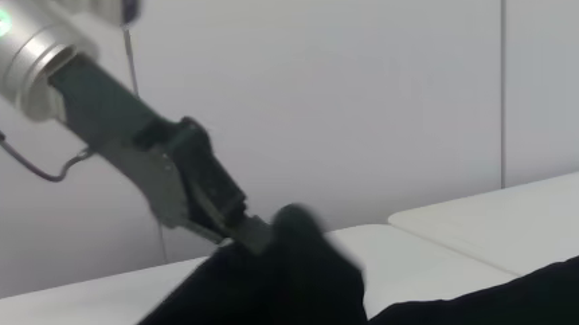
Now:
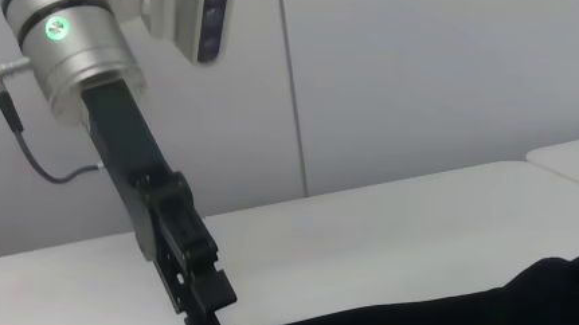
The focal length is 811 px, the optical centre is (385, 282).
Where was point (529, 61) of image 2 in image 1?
[387, 127]
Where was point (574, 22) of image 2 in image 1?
[427, 91]
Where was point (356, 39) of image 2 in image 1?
[212, 103]
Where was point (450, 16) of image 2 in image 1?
[307, 83]
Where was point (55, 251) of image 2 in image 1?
out of view
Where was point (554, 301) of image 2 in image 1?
out of view
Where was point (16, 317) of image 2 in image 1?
out of view
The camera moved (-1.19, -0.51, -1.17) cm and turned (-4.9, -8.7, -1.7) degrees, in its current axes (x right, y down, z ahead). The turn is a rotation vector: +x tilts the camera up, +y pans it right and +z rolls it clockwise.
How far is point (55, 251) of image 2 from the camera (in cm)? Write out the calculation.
Match in image 1: out of view, so can't triangulate
Depth by eye ≈ 69.3 cm
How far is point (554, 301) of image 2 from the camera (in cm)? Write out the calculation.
Match in image 1: out of view, so can't triangulate
Depth by eye ≈ 52.2 cm
